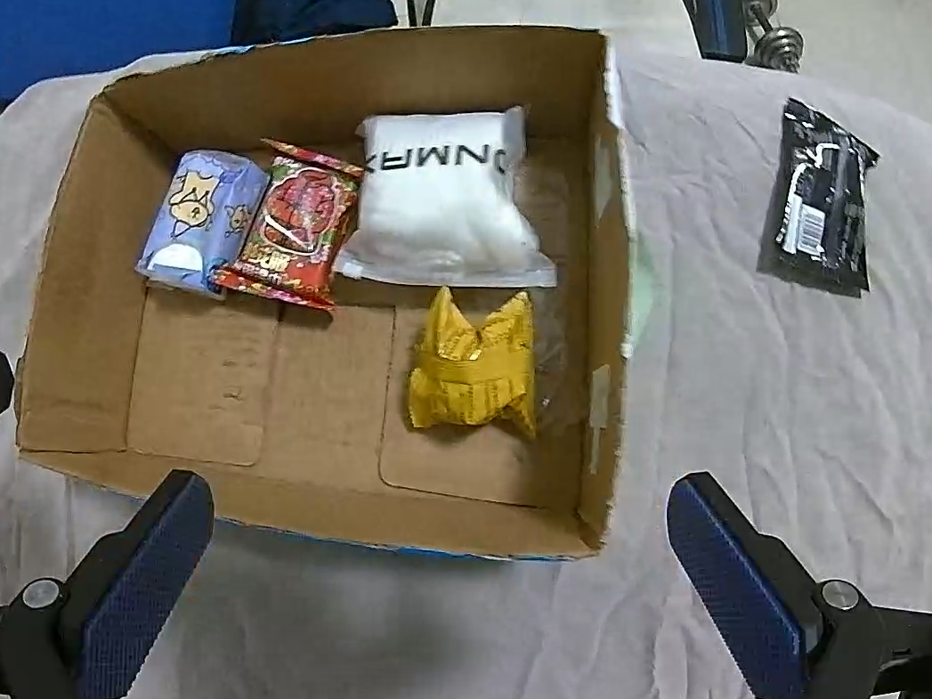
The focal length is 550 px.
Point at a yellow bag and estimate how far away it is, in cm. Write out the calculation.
Position in the image: (469, 374)
Edges: (416, 358), (533, 365)
Size in the image = √((533 − 416)² + (365 − 358)²) = 117 px
True size ≈ 6.4 cm
Distance = focal length × true size / size in the image = 550 × 6.4 / 117 = 30.1 cm
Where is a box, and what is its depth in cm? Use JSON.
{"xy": [138, 382], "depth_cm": 37.0}
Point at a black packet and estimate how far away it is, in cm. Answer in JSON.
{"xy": [821, 213], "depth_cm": 30.0}
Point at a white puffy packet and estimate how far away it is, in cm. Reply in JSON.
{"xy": [440, 217], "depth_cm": 29.5}
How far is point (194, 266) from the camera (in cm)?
34.2
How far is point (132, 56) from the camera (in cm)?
60.4
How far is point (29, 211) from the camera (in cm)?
41.8
